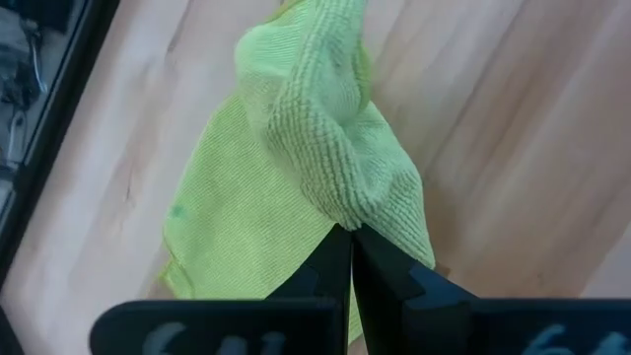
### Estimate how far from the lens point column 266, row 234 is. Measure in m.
about 0.185 metres

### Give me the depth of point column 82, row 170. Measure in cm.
about 29.8 centimetres

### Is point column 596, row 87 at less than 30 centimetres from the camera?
yep

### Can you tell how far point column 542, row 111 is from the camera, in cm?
about 13.9 centimetres

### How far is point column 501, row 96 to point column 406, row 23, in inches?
about 2.5 inches

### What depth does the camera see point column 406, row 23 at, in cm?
about 17.1 centimetres

